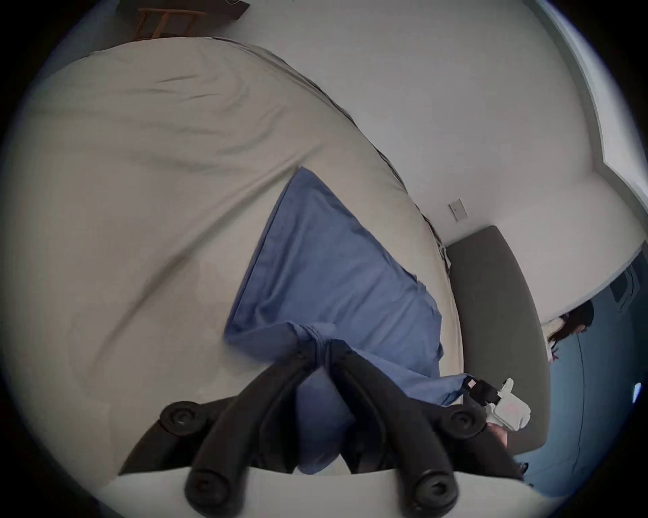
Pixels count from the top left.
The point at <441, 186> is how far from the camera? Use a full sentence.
The scene depth at the point at <441, 186> is 42.1 inches.
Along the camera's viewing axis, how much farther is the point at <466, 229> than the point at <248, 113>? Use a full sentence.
Along the optical axis, the point at <466, 229> is offset behind the point at <248, 113> by 36.4 inches.
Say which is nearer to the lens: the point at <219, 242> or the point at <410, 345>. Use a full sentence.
Of the point at <219, 242> and the point at <410, 345>, the lower depth value goes to the point at <219, 242>.
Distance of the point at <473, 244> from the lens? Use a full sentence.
The camera is separated from the point at <473, 244> by 45.2 inches.
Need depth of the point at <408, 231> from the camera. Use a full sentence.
The point at <408, 231> lies at roughly 28.9 inches from the camera.
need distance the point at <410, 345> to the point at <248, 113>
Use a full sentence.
In the real scene, the point at <410, 345> and the point at <248, 113> are separated by 24.1 inches, point to point.
